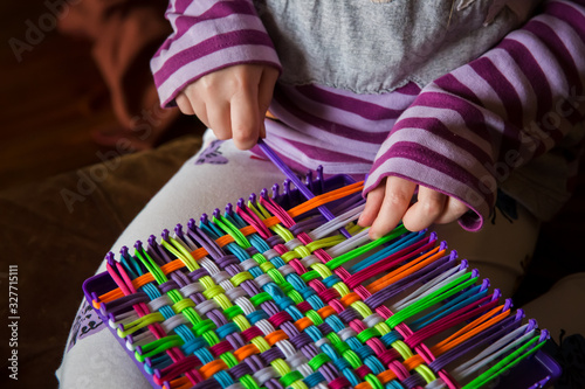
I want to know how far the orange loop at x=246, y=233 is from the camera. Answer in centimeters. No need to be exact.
50
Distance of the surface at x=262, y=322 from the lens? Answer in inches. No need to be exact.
18
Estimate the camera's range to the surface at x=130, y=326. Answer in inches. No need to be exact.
18
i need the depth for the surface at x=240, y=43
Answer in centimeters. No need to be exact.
55
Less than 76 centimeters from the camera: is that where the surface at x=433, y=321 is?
yes
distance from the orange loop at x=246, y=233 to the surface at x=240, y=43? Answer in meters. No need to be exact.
0.12
